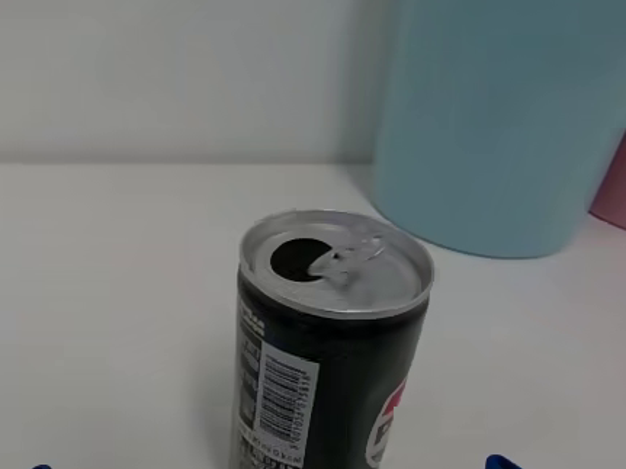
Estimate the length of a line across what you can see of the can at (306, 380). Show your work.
Physical size: about 4.8 cm
Opposite edges: (235, 377), (404, 385)
Apparent size = sqrt((404 - 235)^2 + (385 - 377)^2) = 169 px
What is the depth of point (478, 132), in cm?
32.5
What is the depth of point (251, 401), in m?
0.16
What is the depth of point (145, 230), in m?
0.36
